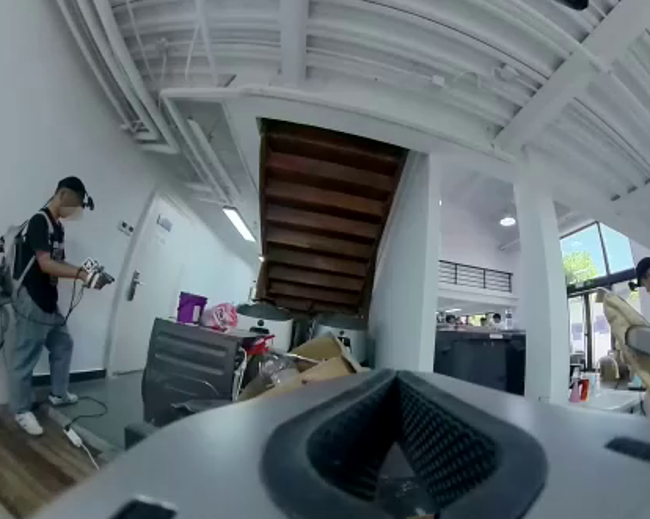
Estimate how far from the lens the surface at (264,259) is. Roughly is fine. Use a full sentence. The camera sees the surface at (264,259) at a depth of 279cm.
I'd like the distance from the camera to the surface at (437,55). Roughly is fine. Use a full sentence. The range from the camera to the surface at (437,55) is 109cm.
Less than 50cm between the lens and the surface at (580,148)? No.
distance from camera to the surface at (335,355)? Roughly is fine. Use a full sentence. Seen from the camera, the surface at (335,355) lies at a depth of 144cm.
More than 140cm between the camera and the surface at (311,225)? Yes.
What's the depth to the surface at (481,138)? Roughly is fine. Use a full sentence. The camera is separated from the surface at (481,138) by 144cm.
